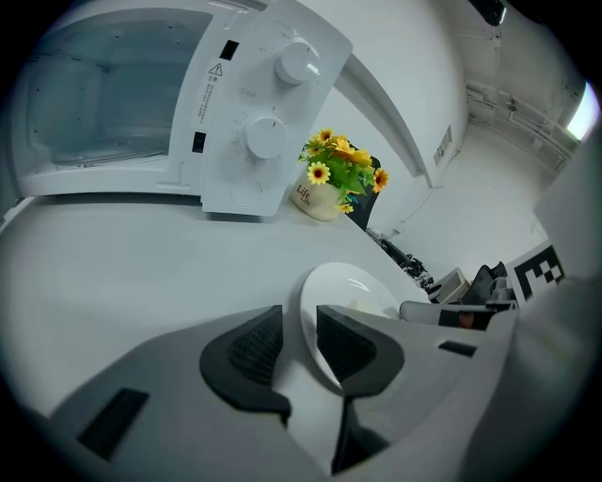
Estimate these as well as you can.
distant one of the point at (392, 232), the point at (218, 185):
point at (392, 232)
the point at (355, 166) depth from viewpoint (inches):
9
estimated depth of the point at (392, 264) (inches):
11
